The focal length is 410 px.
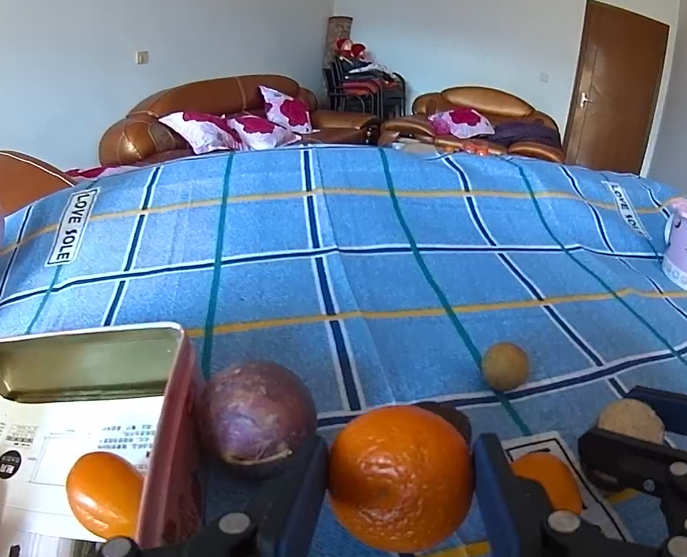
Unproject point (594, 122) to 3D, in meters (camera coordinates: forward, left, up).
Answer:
(3.374, -2.441, 1.706)

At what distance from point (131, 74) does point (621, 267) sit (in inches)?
109.32

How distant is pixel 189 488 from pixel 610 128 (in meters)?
4.515

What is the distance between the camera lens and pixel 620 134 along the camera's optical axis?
330.7cm

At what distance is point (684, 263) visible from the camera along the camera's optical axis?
31.6 cm

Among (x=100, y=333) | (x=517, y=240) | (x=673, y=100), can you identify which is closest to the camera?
(x=100, y=333)

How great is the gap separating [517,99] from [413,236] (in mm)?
3758

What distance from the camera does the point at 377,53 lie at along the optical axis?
3.930 meters

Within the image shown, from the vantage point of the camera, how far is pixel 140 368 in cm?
18.5

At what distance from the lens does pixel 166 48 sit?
2.303 m

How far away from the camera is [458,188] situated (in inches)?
15.49

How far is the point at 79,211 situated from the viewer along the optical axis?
34.1cm

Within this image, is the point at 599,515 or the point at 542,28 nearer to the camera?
the point at 599,515

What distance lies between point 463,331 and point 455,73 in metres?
4.197

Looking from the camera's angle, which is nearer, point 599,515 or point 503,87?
point 599,515

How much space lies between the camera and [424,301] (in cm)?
27.3

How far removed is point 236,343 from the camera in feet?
0.765

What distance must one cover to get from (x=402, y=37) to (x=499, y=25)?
3.272ft

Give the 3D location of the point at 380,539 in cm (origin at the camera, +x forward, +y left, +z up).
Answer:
(9.9, -0.9, -7.4)

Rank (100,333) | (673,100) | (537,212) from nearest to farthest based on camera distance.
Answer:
(100,333)
(537,212)
(673,100)

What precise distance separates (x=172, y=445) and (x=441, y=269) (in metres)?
0.238

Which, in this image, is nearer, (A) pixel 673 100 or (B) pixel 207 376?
(B) pixel 207 376

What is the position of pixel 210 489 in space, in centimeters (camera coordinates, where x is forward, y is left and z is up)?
(15.1, 5.9, -8.6)
